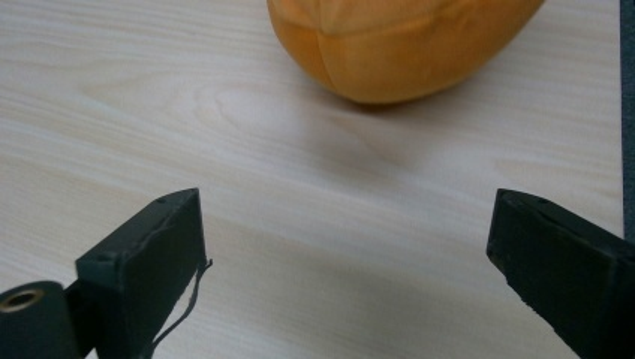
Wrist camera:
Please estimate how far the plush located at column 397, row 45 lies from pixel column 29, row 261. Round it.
20cm
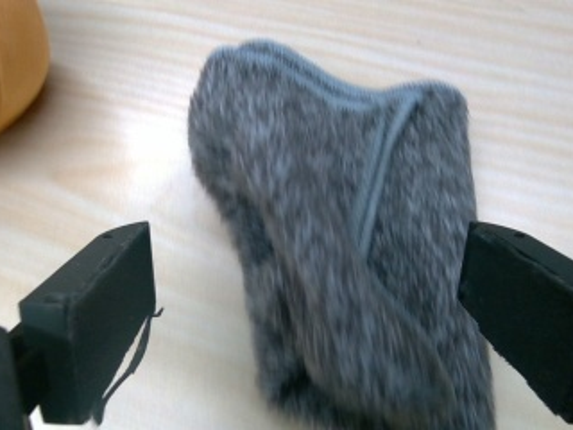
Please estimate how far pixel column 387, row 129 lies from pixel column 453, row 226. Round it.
5cm
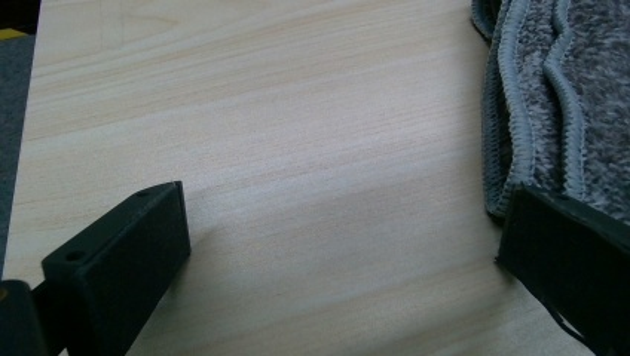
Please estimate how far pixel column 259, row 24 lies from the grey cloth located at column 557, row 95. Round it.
12cm
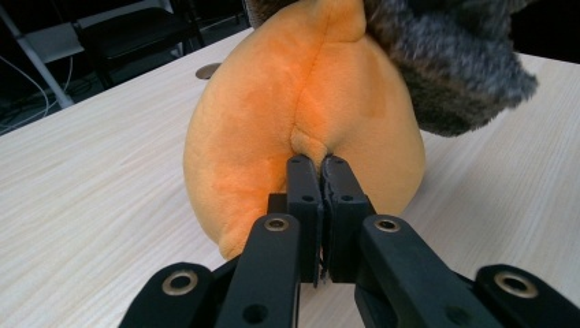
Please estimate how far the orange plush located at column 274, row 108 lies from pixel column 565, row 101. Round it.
33cm
